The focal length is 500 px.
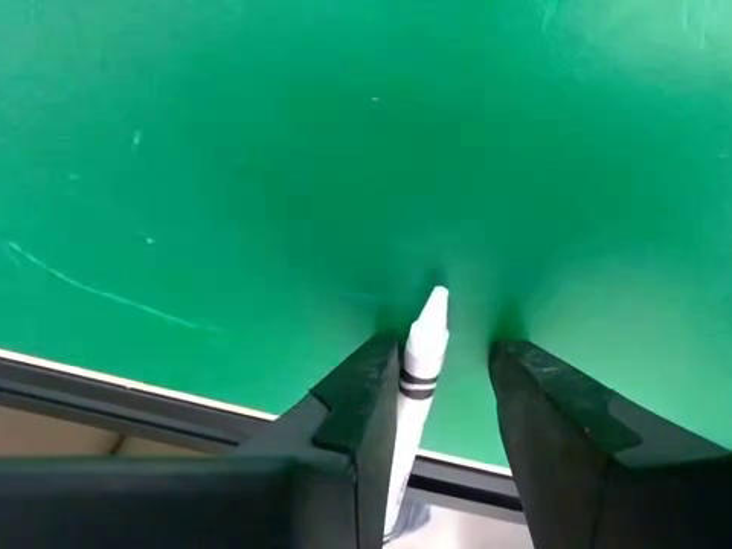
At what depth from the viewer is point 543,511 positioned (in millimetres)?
78

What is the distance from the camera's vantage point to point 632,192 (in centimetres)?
8.3

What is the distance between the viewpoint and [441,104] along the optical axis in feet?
0.267

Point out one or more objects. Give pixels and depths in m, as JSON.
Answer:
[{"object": "white crayon", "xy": [420, 374], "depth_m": 0.106}]

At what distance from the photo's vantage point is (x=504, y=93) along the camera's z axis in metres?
0.079

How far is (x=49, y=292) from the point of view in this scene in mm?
120

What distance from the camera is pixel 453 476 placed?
0.422ft

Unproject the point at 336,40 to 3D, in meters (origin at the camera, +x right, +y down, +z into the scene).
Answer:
(-0.005, -0.037, 0.079)

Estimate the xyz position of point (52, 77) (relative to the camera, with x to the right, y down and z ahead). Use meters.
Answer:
(-0.056, -0.035, 0.092)

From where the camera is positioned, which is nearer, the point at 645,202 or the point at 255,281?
the point at 645,202

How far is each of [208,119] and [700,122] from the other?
0.084 meters

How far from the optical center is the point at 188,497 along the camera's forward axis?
0.115 ft

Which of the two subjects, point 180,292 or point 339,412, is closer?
point 339,412

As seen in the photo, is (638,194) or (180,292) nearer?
(638,194)

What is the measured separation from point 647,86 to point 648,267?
0.034m

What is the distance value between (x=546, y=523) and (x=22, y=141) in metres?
0.118

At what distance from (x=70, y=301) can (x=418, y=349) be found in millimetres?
82

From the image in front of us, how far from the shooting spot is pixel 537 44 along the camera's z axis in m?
0.074
